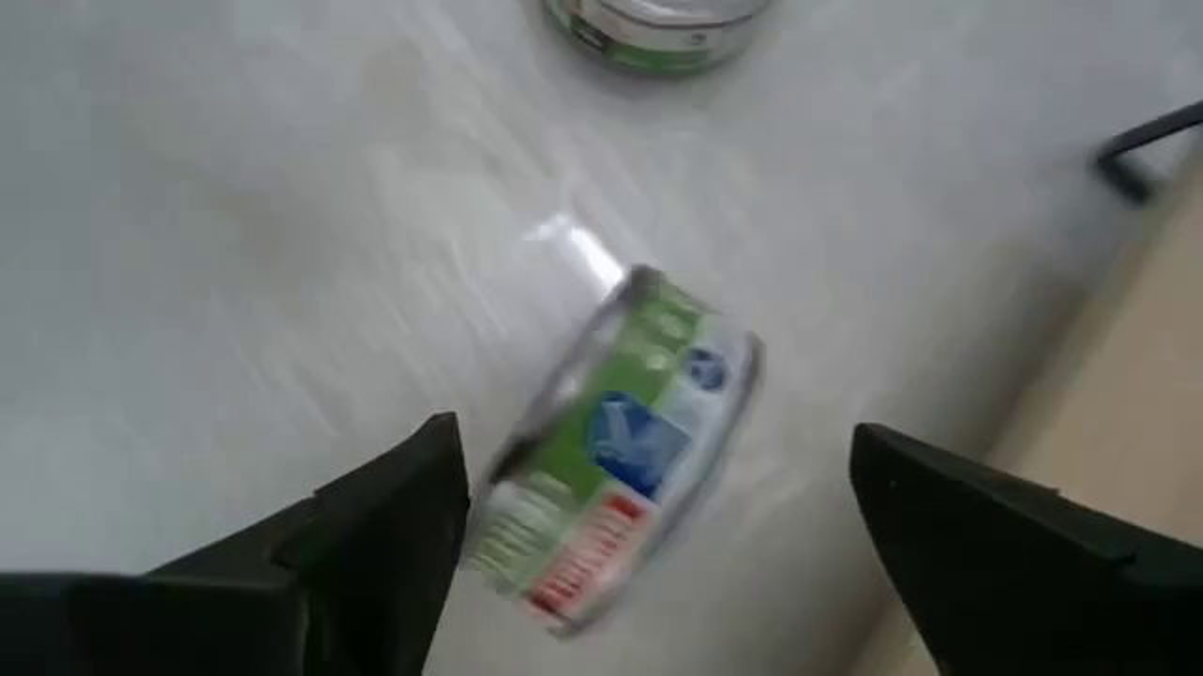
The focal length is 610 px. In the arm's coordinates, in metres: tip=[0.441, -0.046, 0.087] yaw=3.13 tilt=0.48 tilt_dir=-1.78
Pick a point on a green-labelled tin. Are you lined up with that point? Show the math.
Green-labelled tin: at (613, 451)
Going straight down, the gripper lands at: (668, 444)
Offset right in the image ≈ -0.011 m
Offset up in the image ≈ -0.001 m
Image right, in the arm's axes = (cos(yaw), sin(yaw)) = (cos(3.13), sin(3.13)) = (-1.000, 0.012)
Image up, in the arm's axes = (-sin(yaw), cos(yaw)) = (-0.012, -1.000)
Move = offset right * image right + offset up * image up = -0.011 * (-1.000, 0.012) + (-0.001) * (-0.012, -1.000) = (0.011, 0.001) m
Goal = tip + move = (0.441, -0.046) + (0.011, 0.001) = (0.452, -0.045) m
Length of the move = sqrt(0.011^2 + 0.001^2) = 0.011 m
Lined up (within 0.02 m)? 0.011 < 0.02, so yes
